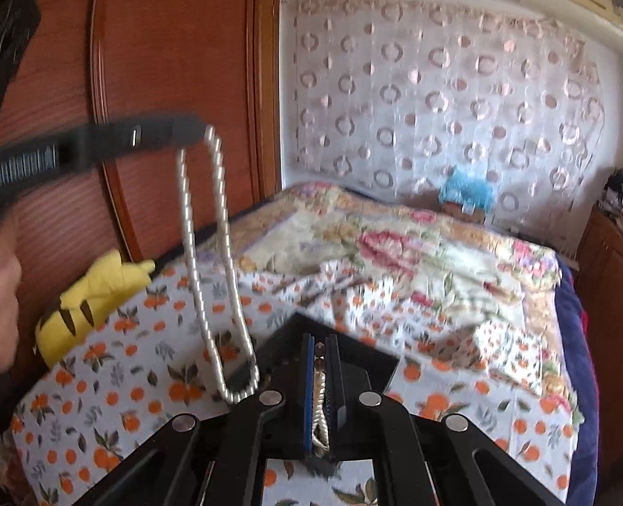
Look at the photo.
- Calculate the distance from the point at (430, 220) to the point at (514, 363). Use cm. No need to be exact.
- about 78 cm
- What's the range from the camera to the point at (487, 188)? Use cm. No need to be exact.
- about 156 cm
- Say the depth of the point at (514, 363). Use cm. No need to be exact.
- about 55 cm
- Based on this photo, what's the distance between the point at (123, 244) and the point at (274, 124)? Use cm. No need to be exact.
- about 165 cm
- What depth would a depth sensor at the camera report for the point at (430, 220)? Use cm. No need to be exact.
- about 120 cm
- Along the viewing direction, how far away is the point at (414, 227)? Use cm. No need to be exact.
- about 117 cm
